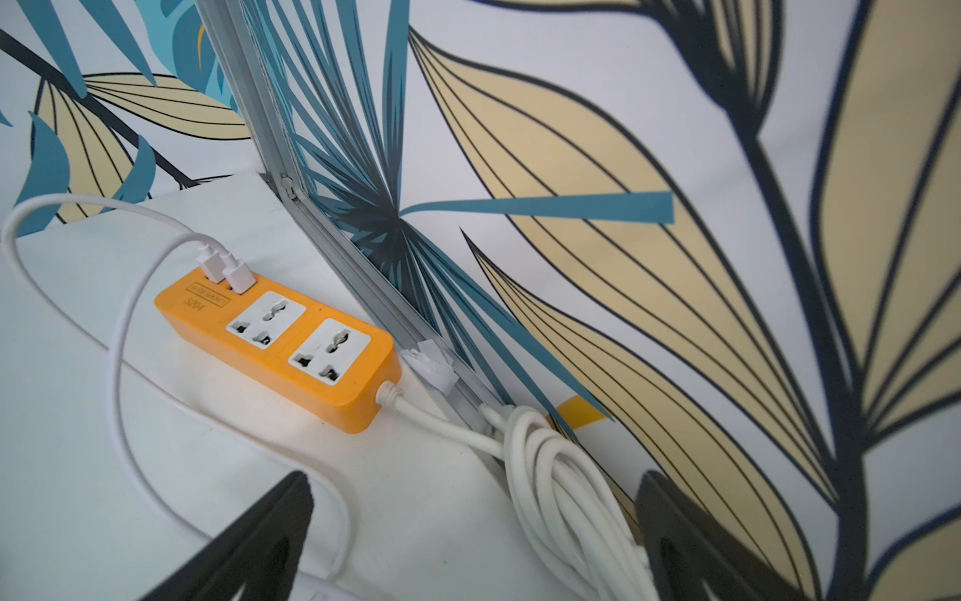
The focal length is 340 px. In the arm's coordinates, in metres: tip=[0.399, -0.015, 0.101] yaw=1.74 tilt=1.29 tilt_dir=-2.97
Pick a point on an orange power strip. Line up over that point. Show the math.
Orange power strip: at (322, 357)
Where the gripper would land: (472, 564)
Offset right in the picture ~ -0.085 m
Offset up in the picture ~ 0.082 m
Picture right, in the arm's axes = (cos(yaw), sin(yaw)) = (cos(1.74), sin(1.74)) = (-0.168, 0.986)
Picture up, in the arm's axes = (-sin(yaw), cos(yaw)) = (-0.986, -0.168)
Move = offset right * picture right + offset up * picture up = -0.085 * (-0.168, 0.986) + 0.082 * (-0.986, -0.168) = (-0.067, -0.098) m
New position = tip + move = (0.399, -0.015) + (-0.067, -0.098) = (0.332, -0.113) m
Length of the move = sqrt((-0.067)**2 + (-0.098)**2) = 0.119 m
Lined up before moving (within 0.02 m)? 0.119 >= 0.02, so no
